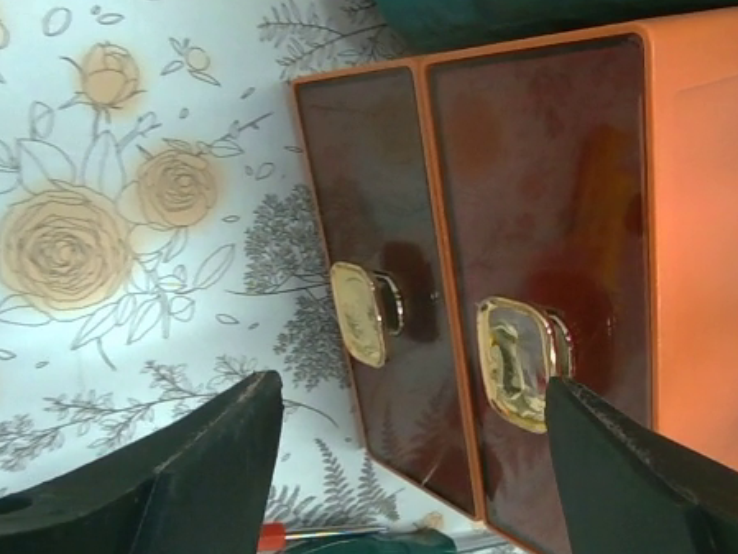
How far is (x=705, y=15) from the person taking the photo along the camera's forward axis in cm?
14.2

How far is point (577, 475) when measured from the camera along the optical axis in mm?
115

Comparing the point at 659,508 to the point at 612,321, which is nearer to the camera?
the point at 659,508

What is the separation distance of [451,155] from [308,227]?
89 mm

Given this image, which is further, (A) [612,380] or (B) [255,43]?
(B) [255,43]

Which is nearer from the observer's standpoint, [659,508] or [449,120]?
[659,508]

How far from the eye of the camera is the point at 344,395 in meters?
0.282

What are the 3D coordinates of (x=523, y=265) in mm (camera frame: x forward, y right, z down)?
(175, 43, -3)

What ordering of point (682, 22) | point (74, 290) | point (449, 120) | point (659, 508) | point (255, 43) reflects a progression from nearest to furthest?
point (659, 508) < point (682, 22) < point (449, 120) < point (74, 290) < point (255, 43)

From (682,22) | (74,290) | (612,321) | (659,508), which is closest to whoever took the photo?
(659,508)

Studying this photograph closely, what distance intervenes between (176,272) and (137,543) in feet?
0.535

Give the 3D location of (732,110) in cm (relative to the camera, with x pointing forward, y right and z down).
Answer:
(15.4, 9.0, -4.1)

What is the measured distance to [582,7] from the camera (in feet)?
0.614

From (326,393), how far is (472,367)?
0.089 meters

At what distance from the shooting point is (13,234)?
200 millimetres

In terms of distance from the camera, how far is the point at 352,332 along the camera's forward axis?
0.779ft

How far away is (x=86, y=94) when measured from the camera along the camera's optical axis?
0.678 ft

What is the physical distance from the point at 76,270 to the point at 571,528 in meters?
0.169

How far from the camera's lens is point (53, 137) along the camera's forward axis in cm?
20.3

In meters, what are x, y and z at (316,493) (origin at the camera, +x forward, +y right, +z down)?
(0.280, -0.023, 0.095)

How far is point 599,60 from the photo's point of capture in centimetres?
13.7

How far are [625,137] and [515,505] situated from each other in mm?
131
